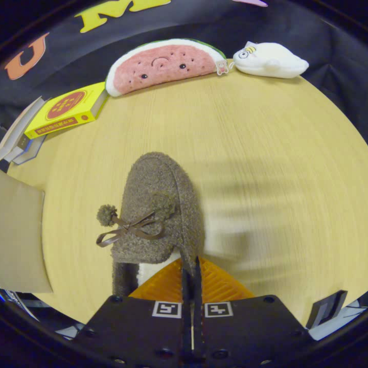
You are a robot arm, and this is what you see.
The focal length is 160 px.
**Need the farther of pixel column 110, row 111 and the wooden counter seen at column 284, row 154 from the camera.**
Pixel column 110, row 111

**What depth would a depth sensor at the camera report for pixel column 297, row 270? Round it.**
6 in

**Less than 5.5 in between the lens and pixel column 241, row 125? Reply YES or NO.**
NO

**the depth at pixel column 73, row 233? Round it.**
9 in

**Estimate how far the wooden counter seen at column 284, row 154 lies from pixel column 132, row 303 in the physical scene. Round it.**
11 in

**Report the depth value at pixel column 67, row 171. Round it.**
11 in

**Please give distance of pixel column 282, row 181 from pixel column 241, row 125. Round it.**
5 in

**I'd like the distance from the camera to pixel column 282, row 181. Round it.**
8 in

